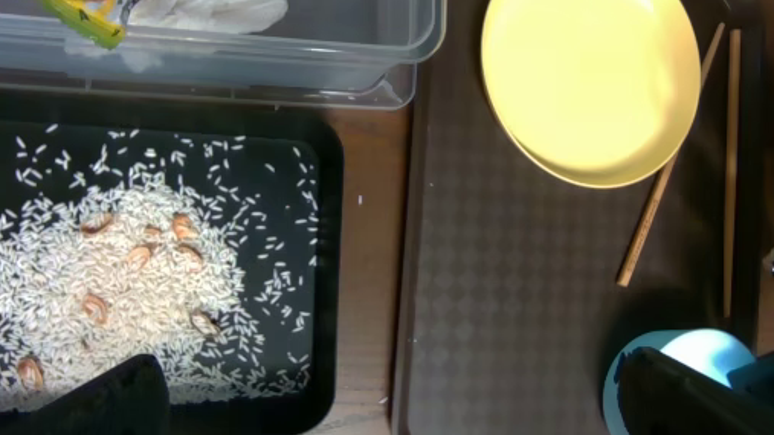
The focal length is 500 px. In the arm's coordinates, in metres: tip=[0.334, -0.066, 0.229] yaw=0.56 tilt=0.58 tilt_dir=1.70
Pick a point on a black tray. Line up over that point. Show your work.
Black tray: pixel (518, 316)
Spot straight below the gripper: (290, 275)
Offset right in the image ≈ 0.164 m
Offset up in the image ≈ -0.032 m
Image right, in the arm's axes = (cos(yaw), sin(yaw)) = (cos(0.56), sin(0.56)) = (0.847, 0.531)
Image up, in the arm's axes = (-sin(yaw), cos(yaw)) = (-0.531, 0.847)
Move = offset right · image right + offset up · image up = 0.164 · (0.847, 0.531) + (-0.032) · (-0.531, 0.847) = (0.156, 0.060) m
Goal = tip + move = (0.334, -0.066) + (0.156, 0.060) = (0.490, -0.006) m
Distance to move = √(0.156² + 0.060²) = 0.167 m
Lined up already (within 0.02 m)? 0.167 ≥ 0.02, so no
